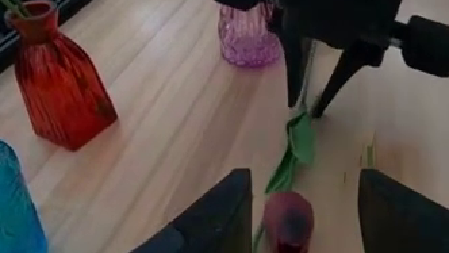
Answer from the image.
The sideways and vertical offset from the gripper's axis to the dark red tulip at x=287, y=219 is 1 mm left and 92 mm down.
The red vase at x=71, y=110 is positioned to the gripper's left.
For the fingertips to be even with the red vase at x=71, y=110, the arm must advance 233 mm.
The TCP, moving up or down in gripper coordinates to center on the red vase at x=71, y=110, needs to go 59 mm down.
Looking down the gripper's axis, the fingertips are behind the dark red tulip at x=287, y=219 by 128 mm.
